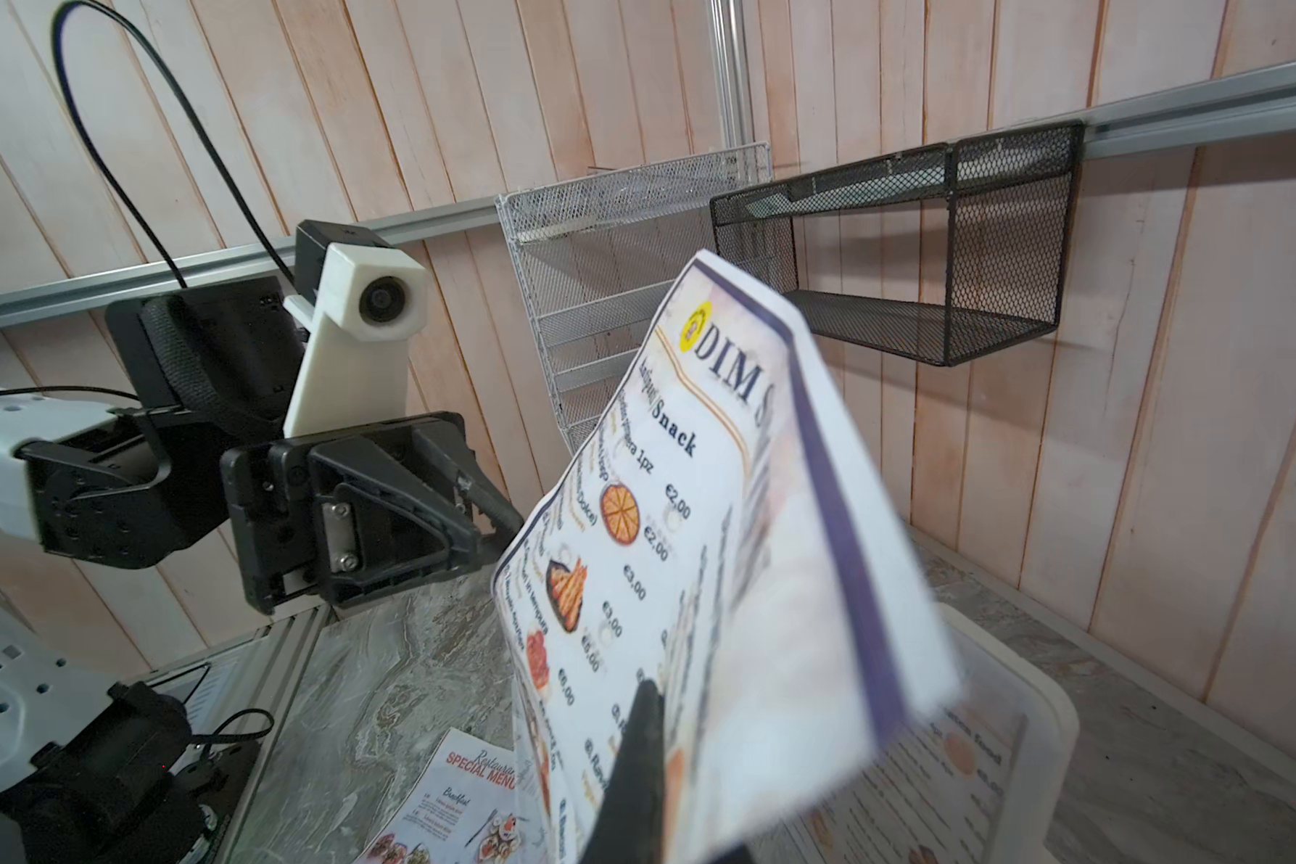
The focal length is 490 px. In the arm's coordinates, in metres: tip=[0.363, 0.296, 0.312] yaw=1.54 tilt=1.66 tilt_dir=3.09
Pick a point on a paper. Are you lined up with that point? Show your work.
Paper: at (481, 836)
Going straight down, the gripper lands at: (671, 706)
Error right in the image ≈ -0.022 m
Error up in the image ≈ -0.029 m
Image right, in the arm's axes = (cos(yaw), sin(yaw)) = (cos(1.54), sin(1.54)) = (0.031, 1.000)
Image up, in the arm's axes = (-sin(yaw), cos(yaw)) = (-1.000, 0.031)
Move = error right * image right + error up * image up = -0.022 * (0.031, 1.000) + (-0.029) * (-1.000, 0.031) = (0.028, -0.023) m
Target = tip + move = (0.363, 0.296) + (0.028, -0.023) = (0.391, 0.273) m
Distance to move = sqrt(0.028^2 + (-0.023)^2) = 0.036 m
Lined up (within 0.02 m)? 0.036 >= 0.02, so no
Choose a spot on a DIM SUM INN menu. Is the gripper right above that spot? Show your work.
DIM SUM INN menu: at (708, 564)
Going straight down, the gripper lands at: (671, 706)
Error right in the image ≈ 0.010 m
Error up in the image ≈ 0.018 m
Image right, in the arm's axes = (cos(yaw), sin(yaw)) = (cos(1.54), sin(1.54)) = (0.031, 1.000)
Image up, in the arm's axes = (-sin(yaw), cos(yaw)) = (-1.000, 0.031)
Move = error right * image right + error up * image up = 0.010 * (0.031, 1.000) + 0.018 * (-1.000, 0.031) = (-0.018, 0.011) m
Target = tip + move = (0.363, 0.296) + (-0.018, 0.011) = (0.345, 0.307) m
Distance to move = sqrt((-0.018)^2 + 0.011^2) = 0.021 m
Lined up (within 0.02 m)? 0.021 >= 0.02, so no
